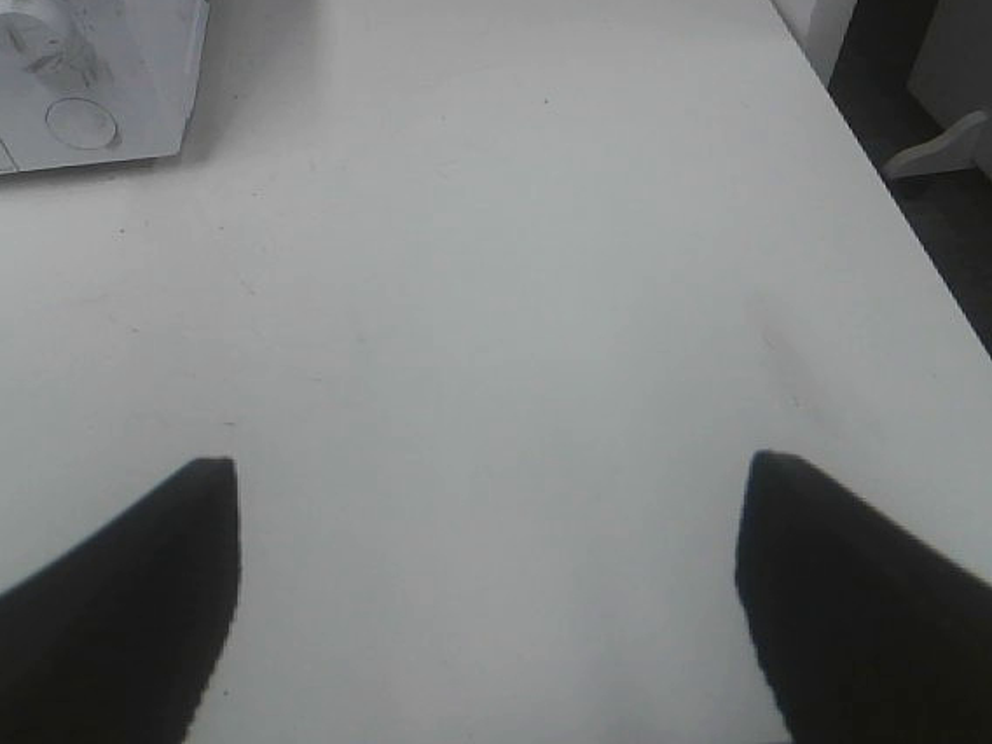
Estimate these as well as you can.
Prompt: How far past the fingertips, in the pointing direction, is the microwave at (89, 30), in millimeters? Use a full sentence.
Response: The forward offset of the microwave at (89, 30) from the gripper's fingertips along the gripper's axis is 363 millimeters.

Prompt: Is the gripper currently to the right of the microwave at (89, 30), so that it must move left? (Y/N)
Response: Y

